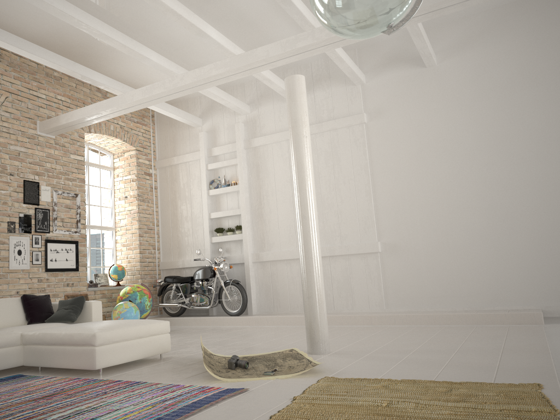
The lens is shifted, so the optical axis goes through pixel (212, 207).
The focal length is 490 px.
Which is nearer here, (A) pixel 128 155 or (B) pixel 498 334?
(B) pixel 498 334

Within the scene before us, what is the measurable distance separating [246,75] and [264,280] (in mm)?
4202

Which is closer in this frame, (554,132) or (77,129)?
(554,132)

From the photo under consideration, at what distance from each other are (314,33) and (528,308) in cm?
493

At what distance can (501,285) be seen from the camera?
23.5 feet

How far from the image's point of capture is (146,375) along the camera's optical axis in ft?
14.8

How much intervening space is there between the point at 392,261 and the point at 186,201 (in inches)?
171

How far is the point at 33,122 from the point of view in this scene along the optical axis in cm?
819

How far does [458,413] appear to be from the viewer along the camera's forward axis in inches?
107

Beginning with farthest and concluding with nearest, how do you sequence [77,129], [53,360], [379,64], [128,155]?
1. [128,155]
2. [77,129]
3. [379,64]
4. [53,360]

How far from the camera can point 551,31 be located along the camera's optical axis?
7.14 meters

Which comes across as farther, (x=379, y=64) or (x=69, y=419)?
(x=379, y=64)

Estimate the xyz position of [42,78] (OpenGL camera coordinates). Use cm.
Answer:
(-296, 224, -848)

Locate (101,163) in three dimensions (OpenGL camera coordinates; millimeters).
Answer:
(-2368, 946, -10420)

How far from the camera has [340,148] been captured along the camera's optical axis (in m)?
8.66

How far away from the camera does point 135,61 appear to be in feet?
28.5

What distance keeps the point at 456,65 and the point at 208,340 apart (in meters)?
5.80

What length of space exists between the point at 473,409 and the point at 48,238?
270 inches

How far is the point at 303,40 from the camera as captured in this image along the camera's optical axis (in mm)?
5736

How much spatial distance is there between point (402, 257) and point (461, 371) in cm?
423

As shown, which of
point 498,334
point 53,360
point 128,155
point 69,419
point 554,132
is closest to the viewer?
point 69,419

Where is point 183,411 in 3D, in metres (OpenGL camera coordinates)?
(-0.19, -1.31, -3.13)

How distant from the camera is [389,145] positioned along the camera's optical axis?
824 centimetres
